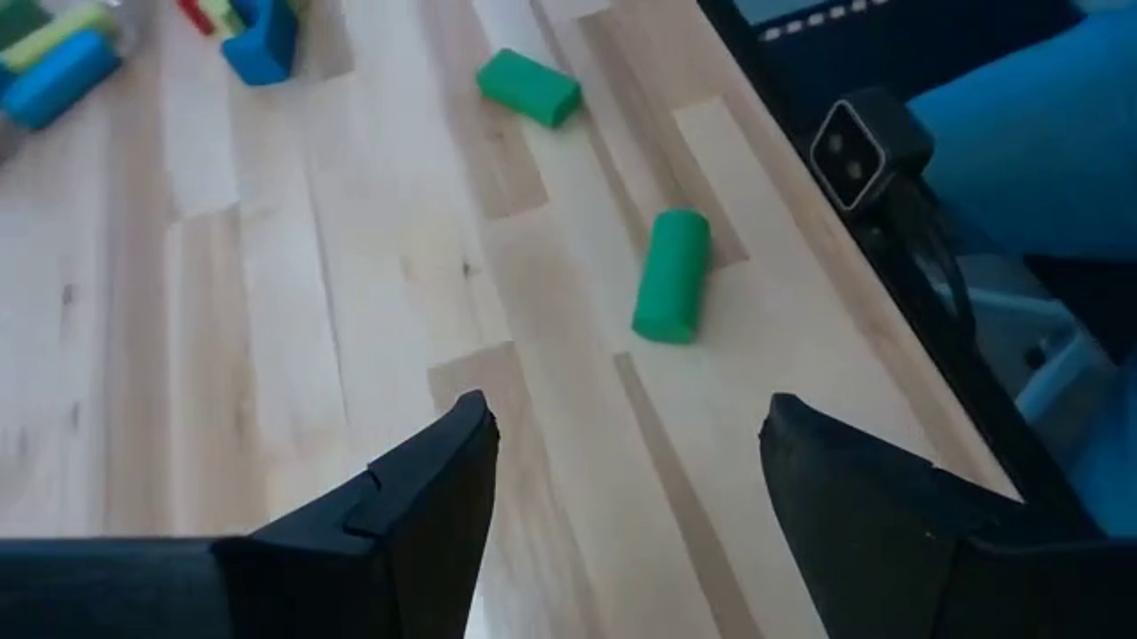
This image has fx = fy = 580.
* **width (the green rectangular block at 530,87):** 3.4 cm
* **the green rectangular block at 530,87 end-to-end length:** 6.6 cm
* **the green rectangular block at 530,87 depth:** 34.5 cm
